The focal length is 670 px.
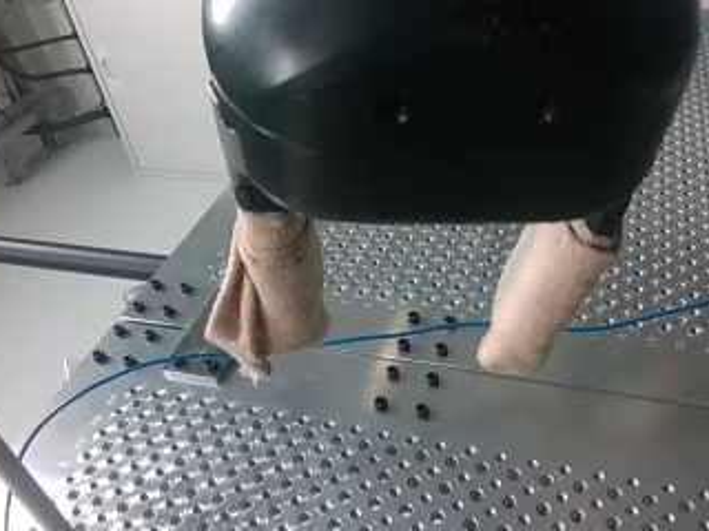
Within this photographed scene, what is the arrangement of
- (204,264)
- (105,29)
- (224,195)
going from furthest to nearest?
(105,29)
(224,195)
(204,264)

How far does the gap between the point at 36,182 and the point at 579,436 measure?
214.6cm

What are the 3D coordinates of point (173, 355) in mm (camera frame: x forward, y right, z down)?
(537, -143, 71)

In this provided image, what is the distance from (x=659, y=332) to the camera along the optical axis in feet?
1.61

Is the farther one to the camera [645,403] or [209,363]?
[209,363]

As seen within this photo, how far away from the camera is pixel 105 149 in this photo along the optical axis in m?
2.31

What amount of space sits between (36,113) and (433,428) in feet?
7.28

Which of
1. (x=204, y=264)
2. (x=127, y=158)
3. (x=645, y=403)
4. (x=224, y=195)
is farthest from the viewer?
(x=127, y=158)

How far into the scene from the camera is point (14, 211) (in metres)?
2.09

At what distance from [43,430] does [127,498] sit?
0.341 ft

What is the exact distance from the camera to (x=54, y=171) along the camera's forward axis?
2244mm

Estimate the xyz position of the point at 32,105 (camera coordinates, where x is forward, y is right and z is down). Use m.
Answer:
(2.262, -1.053, -0.524)

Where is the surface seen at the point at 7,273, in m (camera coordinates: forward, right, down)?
(1.942, -0.979, 0.023)

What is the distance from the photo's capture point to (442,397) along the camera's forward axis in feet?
1.55

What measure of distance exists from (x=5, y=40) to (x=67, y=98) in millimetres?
248

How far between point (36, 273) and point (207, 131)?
62.1cm

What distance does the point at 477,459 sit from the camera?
0.43m

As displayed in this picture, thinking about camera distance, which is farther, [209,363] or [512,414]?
[209,363]

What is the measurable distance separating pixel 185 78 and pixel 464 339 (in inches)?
61.14

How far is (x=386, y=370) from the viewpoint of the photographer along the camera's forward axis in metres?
0.50

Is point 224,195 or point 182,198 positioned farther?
point 182,198

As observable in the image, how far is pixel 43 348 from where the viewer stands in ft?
5.49

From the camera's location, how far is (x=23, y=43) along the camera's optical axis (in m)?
2.22
